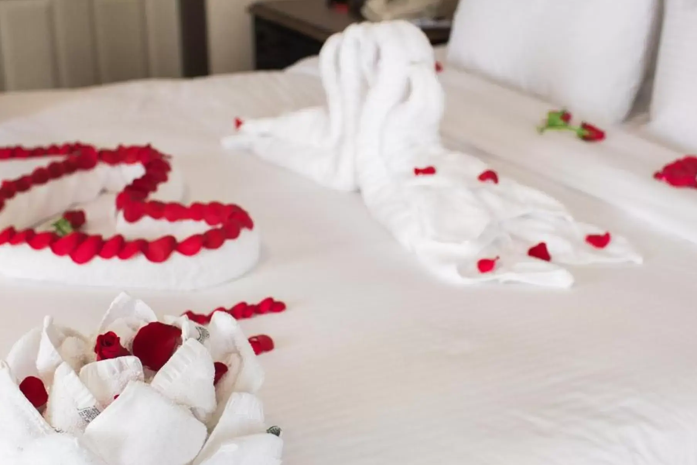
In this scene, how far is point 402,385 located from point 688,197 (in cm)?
75

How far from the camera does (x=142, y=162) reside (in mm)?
2082

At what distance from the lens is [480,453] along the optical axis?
1211 mm

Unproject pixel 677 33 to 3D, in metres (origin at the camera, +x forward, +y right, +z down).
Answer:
(2.21, 0.67, -0.41)

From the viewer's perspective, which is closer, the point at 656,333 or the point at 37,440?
the point at 37,440

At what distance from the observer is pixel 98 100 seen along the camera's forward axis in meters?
2.63

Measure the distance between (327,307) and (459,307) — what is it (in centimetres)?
19

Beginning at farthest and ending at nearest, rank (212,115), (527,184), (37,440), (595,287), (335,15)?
(335,15)
(212,115)
(527,184)
(595,287)
(37,440)

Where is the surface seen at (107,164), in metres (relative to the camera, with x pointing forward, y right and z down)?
(2.10, -0.46, -0.13)

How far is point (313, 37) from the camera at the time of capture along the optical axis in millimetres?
3305

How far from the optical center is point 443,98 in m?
1.97

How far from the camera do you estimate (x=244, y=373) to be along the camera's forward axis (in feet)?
3.87

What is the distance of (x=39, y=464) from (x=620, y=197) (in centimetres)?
122

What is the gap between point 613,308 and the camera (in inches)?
60.9

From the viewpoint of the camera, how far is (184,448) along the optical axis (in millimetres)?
1073

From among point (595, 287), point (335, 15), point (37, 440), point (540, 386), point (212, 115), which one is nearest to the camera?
point (37, 440)

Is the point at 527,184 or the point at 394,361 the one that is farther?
the point at 527,184

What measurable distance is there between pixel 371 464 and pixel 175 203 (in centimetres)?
82

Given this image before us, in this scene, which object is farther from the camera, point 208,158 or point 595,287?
point 208,158

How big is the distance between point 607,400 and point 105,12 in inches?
114

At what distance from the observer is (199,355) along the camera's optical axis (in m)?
1.13

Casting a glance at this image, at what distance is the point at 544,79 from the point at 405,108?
25.6 inches

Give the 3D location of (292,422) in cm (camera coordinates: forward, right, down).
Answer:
(127, -7, 22)
